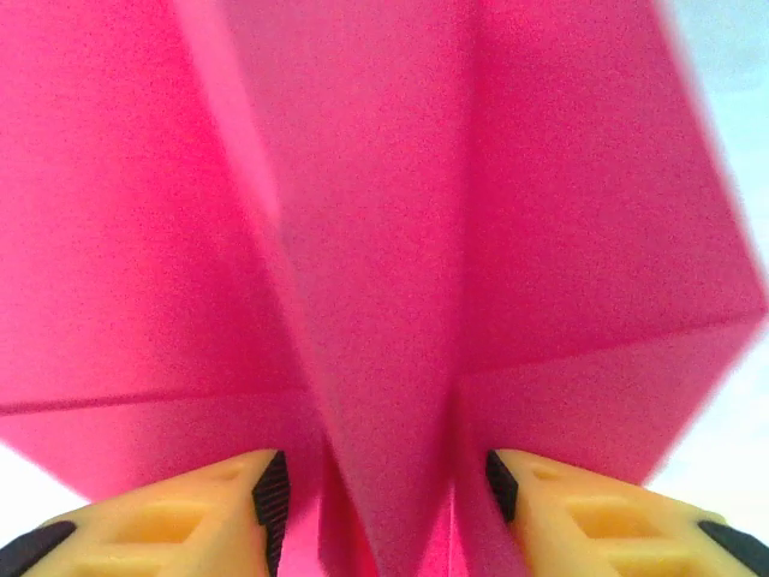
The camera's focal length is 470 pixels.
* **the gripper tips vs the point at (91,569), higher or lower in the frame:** higher
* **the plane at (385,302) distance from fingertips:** 3.9 cm
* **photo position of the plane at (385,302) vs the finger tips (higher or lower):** higher
